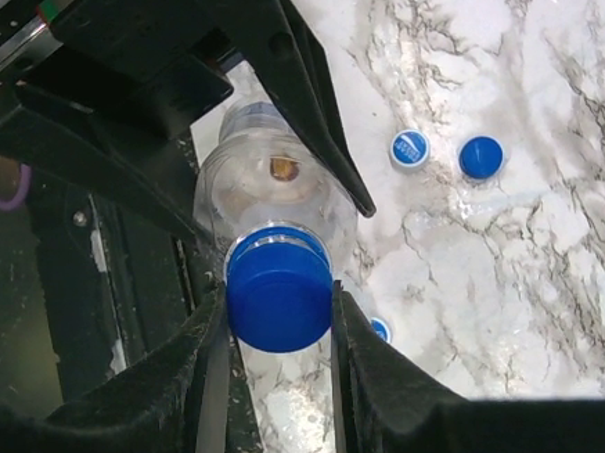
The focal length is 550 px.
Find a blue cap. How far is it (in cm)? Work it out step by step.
Location: (278, 276)
Edge pixels: (278, 226), (278, 352)
Span in pixels = 352 - 226 = 126 px
Real span ≈ 3.5 cm
Depth = focal length · real span / span in pixels = 550 · 3.5 / 126 = 15.3 cm
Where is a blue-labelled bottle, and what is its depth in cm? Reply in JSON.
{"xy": [278, 219], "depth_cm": 17.4}
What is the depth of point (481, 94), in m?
0.411
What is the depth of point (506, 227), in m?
0.399
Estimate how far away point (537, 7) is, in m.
0.409
